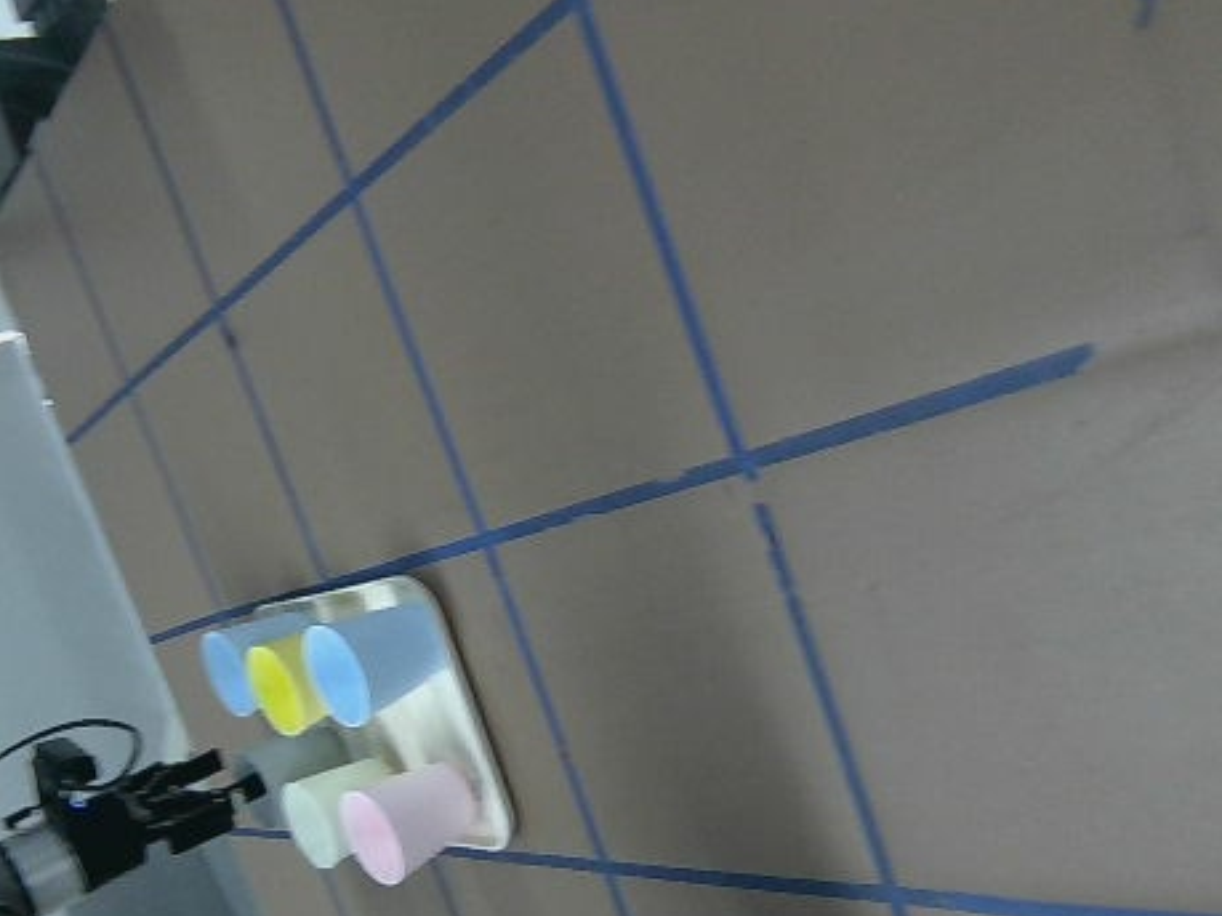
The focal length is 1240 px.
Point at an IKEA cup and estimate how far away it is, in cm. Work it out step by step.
Position in the image: (398, 821)
Opposite edges: (351, 848), (470, 789)
Size in pixels = √((470 - 351)² + (848 - 789)²) = 133 px
Actual size ≈ 10.2 cm
Depth = focal length · actual size / size in pixels = 1240 · 10.2 / 133 = 95.1 cm
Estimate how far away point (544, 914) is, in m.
0.94
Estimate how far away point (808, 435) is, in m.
0.58
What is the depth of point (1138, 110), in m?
0.42
